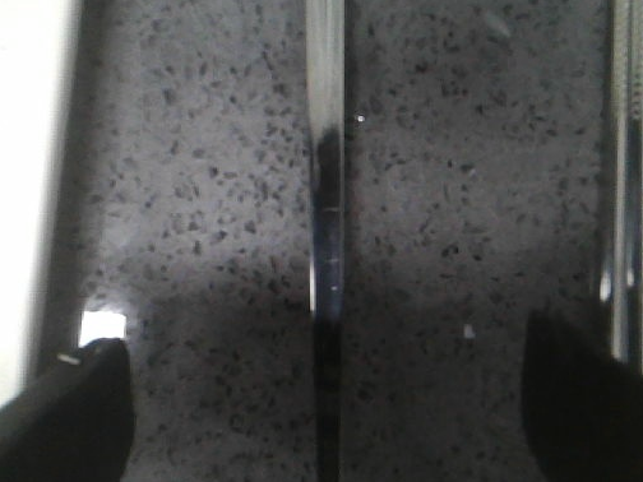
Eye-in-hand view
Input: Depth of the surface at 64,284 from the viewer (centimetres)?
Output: Approx. 13.6 cm
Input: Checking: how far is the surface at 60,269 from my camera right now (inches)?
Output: Approx. 5.4 in
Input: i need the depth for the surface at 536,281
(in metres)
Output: Approx. 0.141 m
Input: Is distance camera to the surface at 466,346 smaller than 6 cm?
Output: No
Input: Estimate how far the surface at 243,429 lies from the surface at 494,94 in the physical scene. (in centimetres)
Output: Approx. 9.2 cm
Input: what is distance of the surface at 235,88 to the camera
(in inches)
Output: Approx. 5.4 in
